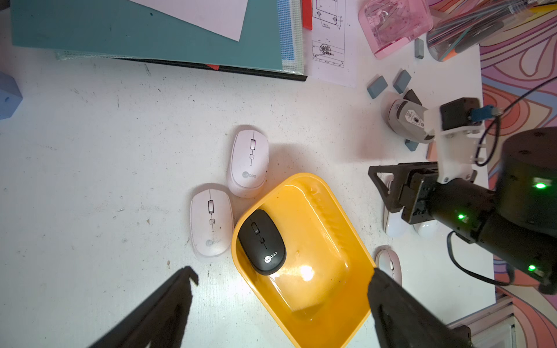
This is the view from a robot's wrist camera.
The left/right gap between the gripper fingers and the black mouse at (x=261, y=241) measures 2.6 centimeters to the left.
Relative to the gripper, the grey mouse at (x=406, y=121) is on the right.
The gripper's remaining advance to be level with the grey mouse at (x=406, y=121) is 32.9 centimeters.
